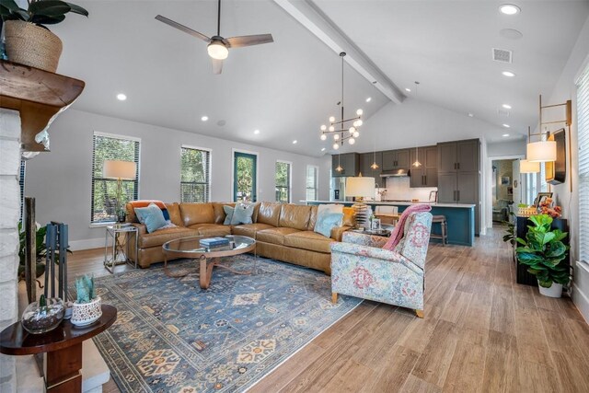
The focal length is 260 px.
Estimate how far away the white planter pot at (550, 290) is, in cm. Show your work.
Edge pixels: (538, 289), (562, 290)
Actual size ≈ 27.2 cm
Apparent size = sqrt((562 - 538)^2 + (290 - 289)^2) = 24 px
Distance = focal length * actual size / apparent size = 260 * 27.2 / 24 = 294.7 cm
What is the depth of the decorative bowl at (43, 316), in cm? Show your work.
Edge pixels: (21, 315), (64, 315)
Actual size ≈ 16.1 cm
Apparent size = 64 - 21 = 43 px
Distance = focal length * actual size / apparent size = 260 * 16.1 / 43 = 97.3 cm
